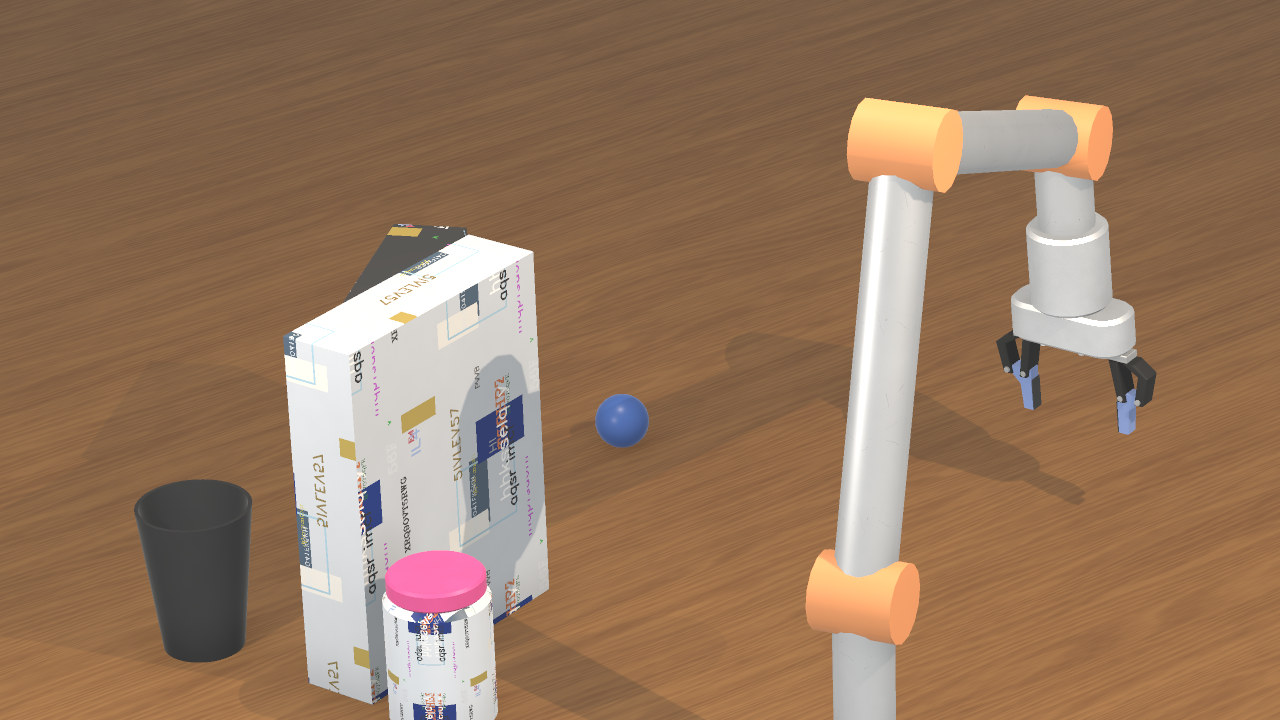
> Estimate how far point 231,346 lies from the box located at 415,447 in the physical scene. Spell it out.
two feet
> Report the depth value at the jar located at 439,638. Spell it out.
ten feet
> Guess how far the ball located at 622,420 is from the lens. Spell it out.
twelve feet
> Which object, the cup located at 198,565 or point 653,78, has more distance to the camera?
point 653,78
